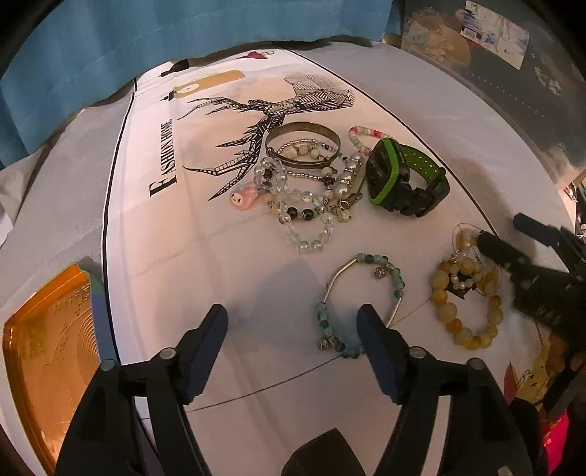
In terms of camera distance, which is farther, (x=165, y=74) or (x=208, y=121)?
(x=165, y=74)

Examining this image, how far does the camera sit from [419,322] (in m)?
0.119

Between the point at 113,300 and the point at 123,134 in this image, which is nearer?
the point at 113,300

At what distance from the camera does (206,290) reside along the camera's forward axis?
5.07 inches

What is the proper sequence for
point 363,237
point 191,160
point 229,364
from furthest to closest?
point 191,160 → point 363,237 → point 229,364

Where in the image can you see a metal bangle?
[303,146]

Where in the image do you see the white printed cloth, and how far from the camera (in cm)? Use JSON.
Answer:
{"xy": [183, 238], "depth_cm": 14.4}

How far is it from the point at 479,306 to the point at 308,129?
0.211 meters

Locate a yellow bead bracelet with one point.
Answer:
(464, 292)

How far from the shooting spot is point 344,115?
0.677 feet

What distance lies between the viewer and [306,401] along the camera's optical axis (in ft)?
0.334

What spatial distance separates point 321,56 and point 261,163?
13.27 inches

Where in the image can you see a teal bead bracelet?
(360, 303)

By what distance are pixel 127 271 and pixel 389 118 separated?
29.5 cm

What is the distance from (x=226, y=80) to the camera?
257 millimetres

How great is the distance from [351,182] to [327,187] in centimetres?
1.8

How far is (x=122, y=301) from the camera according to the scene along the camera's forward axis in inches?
4.88

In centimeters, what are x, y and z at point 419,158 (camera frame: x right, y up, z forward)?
(10.6, 7.4, 15.4)

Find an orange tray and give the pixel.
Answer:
(48, 359)

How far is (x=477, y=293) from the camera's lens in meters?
0.124

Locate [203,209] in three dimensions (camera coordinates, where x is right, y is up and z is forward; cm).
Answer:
(-6.4, 2.9, 15.4)

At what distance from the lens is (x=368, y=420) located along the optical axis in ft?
0.312
